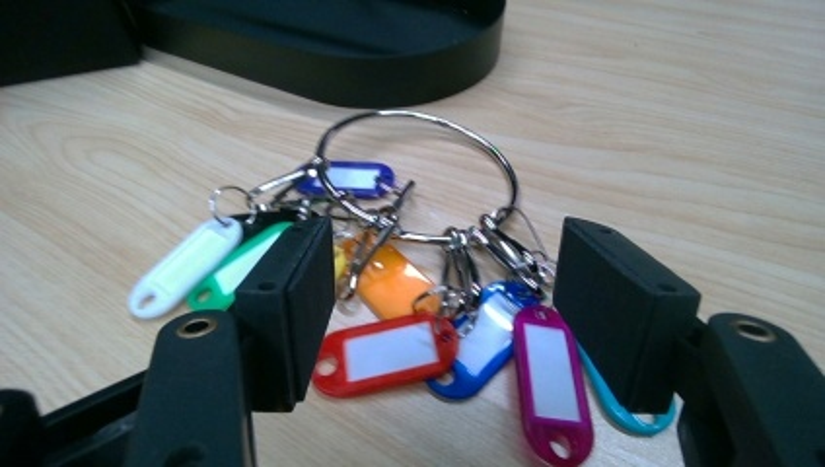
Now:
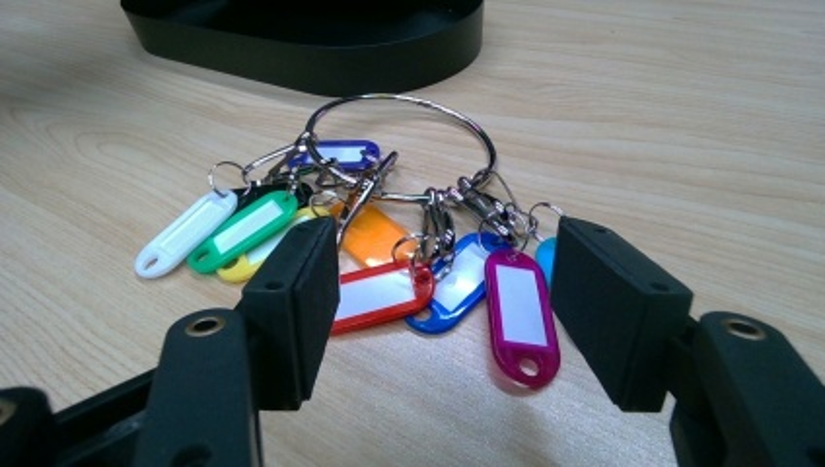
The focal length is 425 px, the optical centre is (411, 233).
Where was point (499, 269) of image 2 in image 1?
[527, 328]
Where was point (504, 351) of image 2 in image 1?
[536, 428]
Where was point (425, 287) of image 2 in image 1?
[447, 344]
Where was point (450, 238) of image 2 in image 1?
[476, 293]
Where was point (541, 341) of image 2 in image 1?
[574, 416]
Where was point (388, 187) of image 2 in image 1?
[404, 220]
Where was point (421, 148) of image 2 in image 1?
[437, 174]
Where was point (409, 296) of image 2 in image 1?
[431, 355]
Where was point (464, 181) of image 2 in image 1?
[486, 220]
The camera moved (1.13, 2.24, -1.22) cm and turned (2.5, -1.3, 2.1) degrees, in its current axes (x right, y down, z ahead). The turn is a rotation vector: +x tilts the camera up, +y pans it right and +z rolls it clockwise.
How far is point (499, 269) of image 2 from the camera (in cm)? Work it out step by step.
In image 1: (527, 328)
Lens distortion: small
With the camera's turn undone = (527, 328) rotated by (-2.5, 1.3, -2.1) degrees = (543, 344)
Disparity in y = 344 - 269 = 75 px
Pixels from centre = 344 - 233 = 111 px
Depth = (focal length * move down - pixels from centre * move ahead) / disparity = (425 * 2.24 - 111 * (-1.22)) / 75 = (952 - (-135.42)) / 75 = 1087.42 / 75 = 14.5 cm
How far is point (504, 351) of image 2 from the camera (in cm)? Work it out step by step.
In image 1: (536, 428)
Lens distortion: small
With the camera's turn undone = (536, 428) rotated by (-2.5, 1.3, -2.1) degrees = (557, 447)
Disparity in y = 447 - 351 = 96 px
Pixels from centre = 447 - 233 = 214 px
Depth = (focal length * move down - pixels from centre * move ahead) / disparity = (425 * 2.24 - 214 * (-1.22)) / 96 = (952 - (-261.08)) / 96 = 1213.08 / 96 = 12.6 cm
